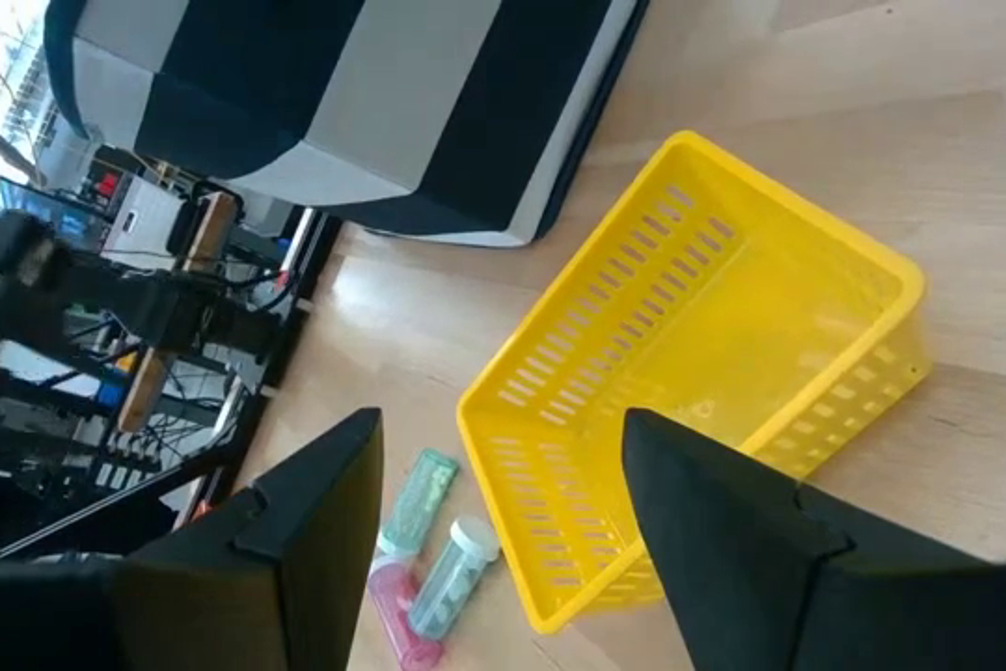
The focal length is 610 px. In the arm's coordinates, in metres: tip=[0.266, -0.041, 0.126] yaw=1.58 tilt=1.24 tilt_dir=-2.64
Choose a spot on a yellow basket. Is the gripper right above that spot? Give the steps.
Yellow basket: at (723, 315)
Where the gripper would land: (878, 559)
Gap right in the picture ≈ -0.021 m
Gap up in the picture ≈ 0.101 m
Picture right, in the arm's axes = (cos(yaw), sin(yaw)) = (cos(1.58), sin(1.58)) = (-0.009, 1.000)
Picture up, in the arm's axes = (-sin(yaw), cos(yaw)) = (-1.000, -0.009)
Move = gap right · picture right + gap up · picture up = -0.021 · (-0.009, 1.000) + 0.101 · (-1.000, -0.009) = (-0.101, -0.022) m
New position = tip + move = (0.266, -0.041) + (-0.101, -0.022) = (0.165, -0.063) m
Length of the move = √((-0.101)² + (-0.022)²) = 0.103 m
Lined up (within 0.02 m)? 0.103 ≥ 0.02, so no
